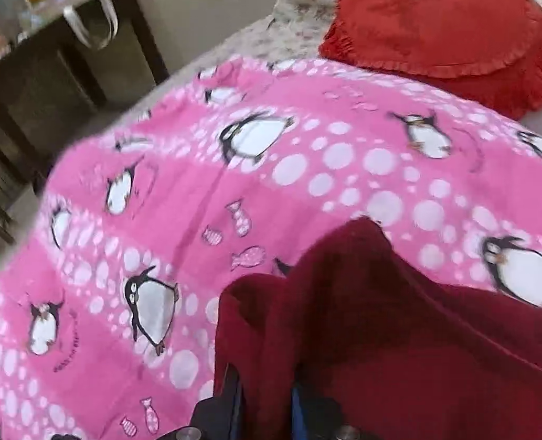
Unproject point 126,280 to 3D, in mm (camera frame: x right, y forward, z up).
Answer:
(-100, 204, -39)

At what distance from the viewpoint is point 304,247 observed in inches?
6.58

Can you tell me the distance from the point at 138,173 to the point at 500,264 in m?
0.256

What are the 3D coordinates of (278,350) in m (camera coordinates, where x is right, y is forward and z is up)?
(0.003, 0.103, -0.044)

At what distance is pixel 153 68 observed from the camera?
153.8 cm

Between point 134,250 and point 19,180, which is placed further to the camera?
point 19,180

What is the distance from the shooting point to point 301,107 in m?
0.225

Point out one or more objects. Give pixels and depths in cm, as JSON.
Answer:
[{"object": "pink penguin blanket", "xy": [309, 169], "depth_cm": 19.0}, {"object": "dark red garment", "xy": [414, 337], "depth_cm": 12.0}]

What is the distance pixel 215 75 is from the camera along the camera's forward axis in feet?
1.466

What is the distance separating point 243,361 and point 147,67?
71.88 inches

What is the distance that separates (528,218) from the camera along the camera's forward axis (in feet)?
0.498

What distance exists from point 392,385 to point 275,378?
0.171 ft

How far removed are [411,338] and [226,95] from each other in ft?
1.204

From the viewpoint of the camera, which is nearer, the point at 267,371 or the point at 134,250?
the point at 267,371

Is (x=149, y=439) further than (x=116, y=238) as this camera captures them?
No

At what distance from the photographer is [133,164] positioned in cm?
25.3

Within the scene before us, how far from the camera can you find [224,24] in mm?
1153

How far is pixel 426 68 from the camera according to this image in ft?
1.239
